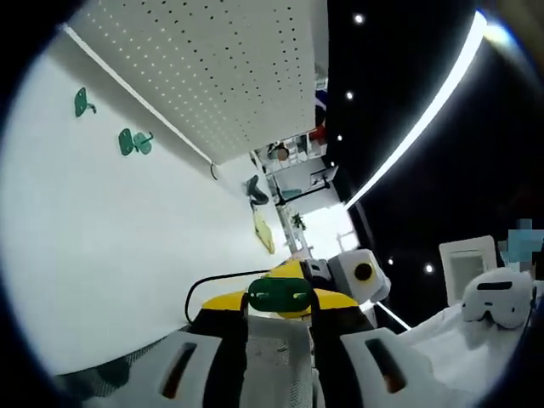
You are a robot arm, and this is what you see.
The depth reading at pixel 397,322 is 3.68 m.
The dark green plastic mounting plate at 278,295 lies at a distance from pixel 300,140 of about 4.63 m.
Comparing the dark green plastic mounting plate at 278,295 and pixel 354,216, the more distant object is pixel 354,216.
